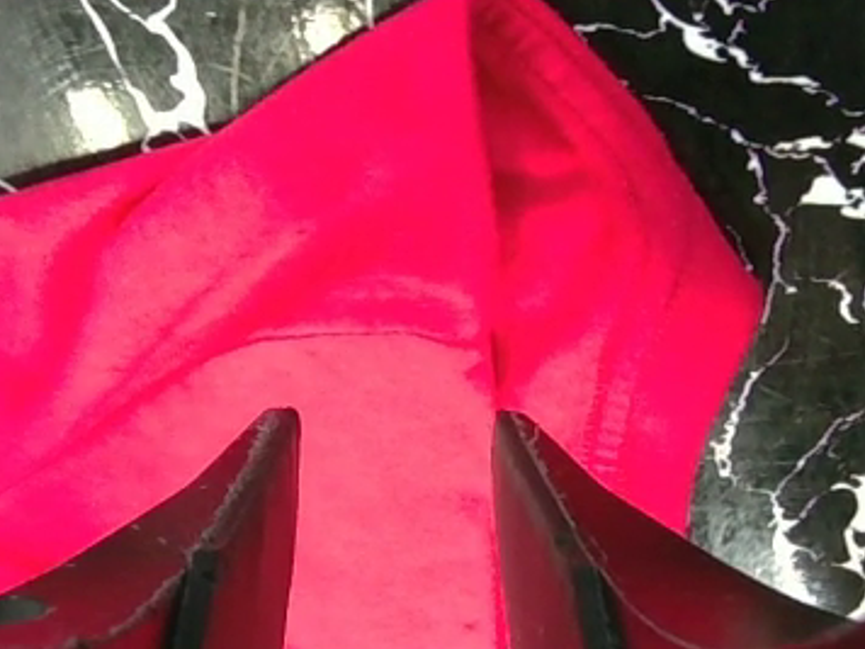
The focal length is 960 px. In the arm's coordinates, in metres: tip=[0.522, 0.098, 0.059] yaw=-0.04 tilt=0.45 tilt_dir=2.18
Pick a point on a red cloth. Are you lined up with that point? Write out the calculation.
Red cloth: pixel (450, 232)
Going straight down, the gripper lands at: (443, 324)
Offset right in the image ≈ 0.002 m
Offset up in the image ≈ 0.019 m
Image right, in the arm's axes = (cos(yaw), sin(yaw)) = (cos(-0.04), sin(-0.04)) = (0.999, -0.040)
Image up, in the arm's axes = (-sin(yaw), cos(yaw)) = (0.040, 0.999)
Move = offset right × image right + offset up × image up = 0.002 × (0.999, -0.040) + 0.019 × (0.040, 0.999) = (0.003, 0.019) m
Goal = tip + move = (0.522, 0.098) + (0.003, 0.019) = (0.525, 0.117) m
Distance to move = √(0.003² + 0.019²) = 0.019 m
Lined up (within 0.02 m)? 0.019 < 0.02, so yes
